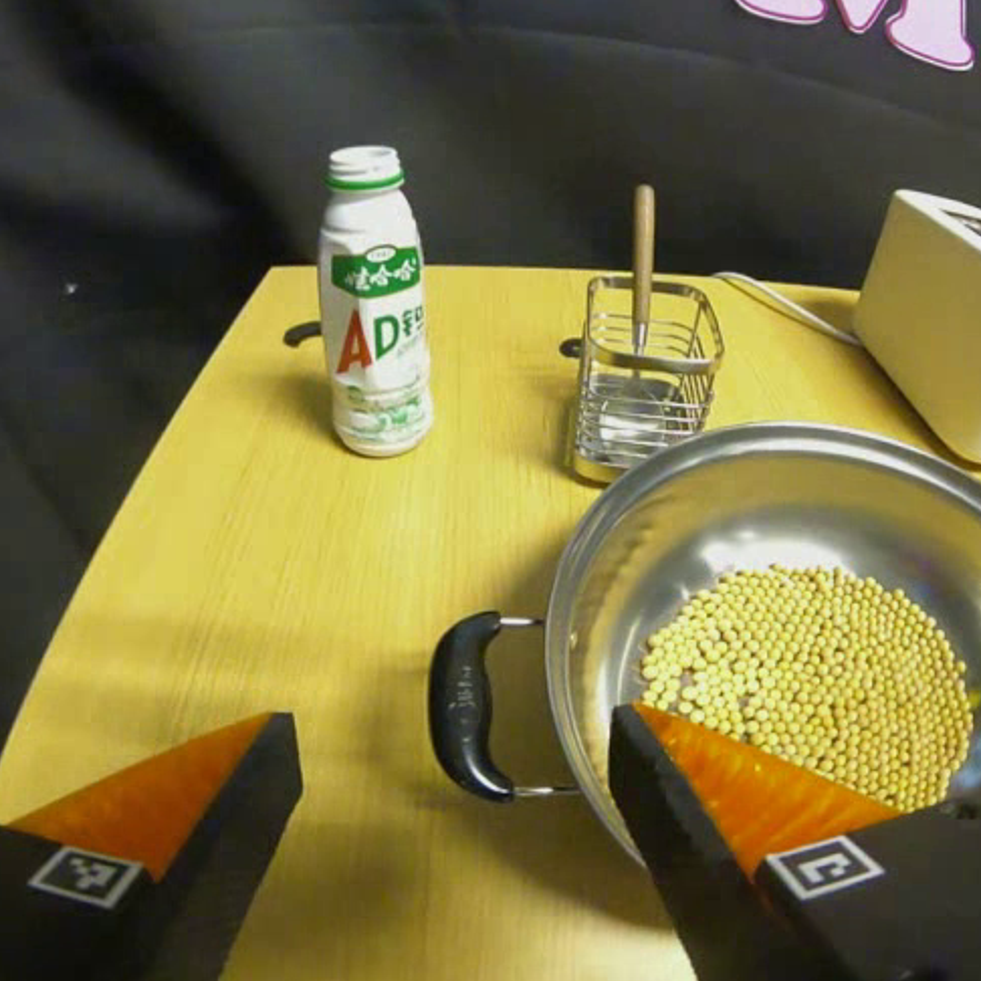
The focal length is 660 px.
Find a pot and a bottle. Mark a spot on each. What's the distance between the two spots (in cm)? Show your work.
Pot: pixel (834, 634), depth ≈ 26.7 cm
Bottle: pixel (376, 301), depth ≈ 32.6 cm
Difference across the image ≈ 29.3 cm
Depth difference = 32.6 − 26.7 = 5.9 cm
Distance = √(difference across the image² + depth difference²) = √(29.3² + 5.9²) = 29.9 cm
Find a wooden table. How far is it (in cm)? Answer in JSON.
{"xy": [285, 537], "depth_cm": 34.0}
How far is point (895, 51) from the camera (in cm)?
51.5
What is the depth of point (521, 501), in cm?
37.0
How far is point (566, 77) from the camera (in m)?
0.570
